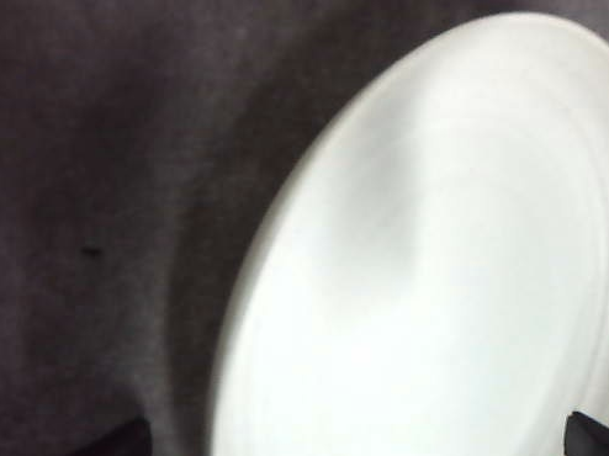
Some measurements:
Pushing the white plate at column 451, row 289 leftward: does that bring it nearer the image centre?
yes
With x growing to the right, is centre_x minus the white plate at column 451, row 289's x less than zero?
yes
